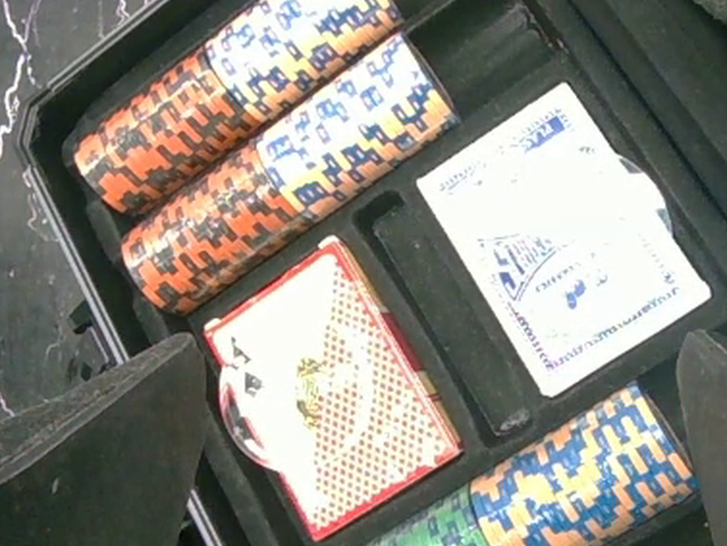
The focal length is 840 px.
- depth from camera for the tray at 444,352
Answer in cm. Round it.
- 31 centimeters.
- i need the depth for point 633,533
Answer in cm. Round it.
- 27 centimeters.
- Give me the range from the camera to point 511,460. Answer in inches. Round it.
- 11 inches.
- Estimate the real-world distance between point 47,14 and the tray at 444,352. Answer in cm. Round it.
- 25 centimeters.
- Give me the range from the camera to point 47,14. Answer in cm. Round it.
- 41 centimeters.
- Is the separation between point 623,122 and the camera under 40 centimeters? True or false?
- True.
